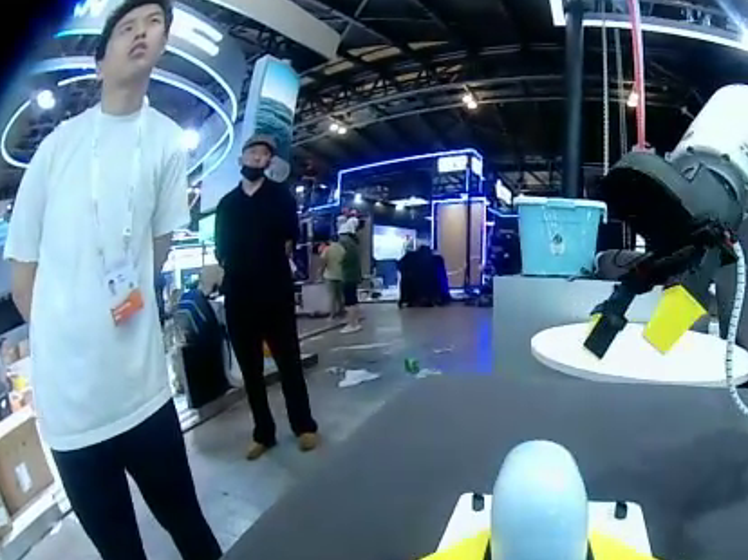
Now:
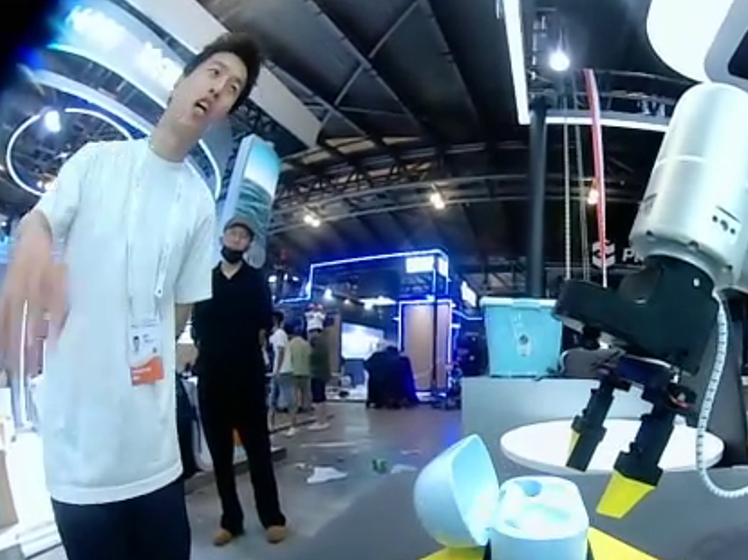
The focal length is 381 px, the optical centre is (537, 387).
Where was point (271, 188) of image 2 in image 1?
[292, 103]
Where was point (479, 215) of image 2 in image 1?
[514, 114]
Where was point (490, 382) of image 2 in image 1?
[523, 281]
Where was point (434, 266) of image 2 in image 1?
[467, 165]
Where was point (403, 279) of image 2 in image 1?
[436, 178]
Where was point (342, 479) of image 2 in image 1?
[374, 380]
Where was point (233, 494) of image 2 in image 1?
[265, 405]
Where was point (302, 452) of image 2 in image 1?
[334, 356]
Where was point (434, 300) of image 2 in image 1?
[468, 199]
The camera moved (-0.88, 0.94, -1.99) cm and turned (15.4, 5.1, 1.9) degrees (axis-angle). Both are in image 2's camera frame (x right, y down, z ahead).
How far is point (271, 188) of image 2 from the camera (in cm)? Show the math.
In image 1: (292, 103)
Lens distortion: too large to triangulate
Depth ≈ 257.2 cm
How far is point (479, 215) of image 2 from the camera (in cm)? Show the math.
In image 1: (514, 114)
Lens distortion: too large to triangulate
Depth ≈ 603.4 cm
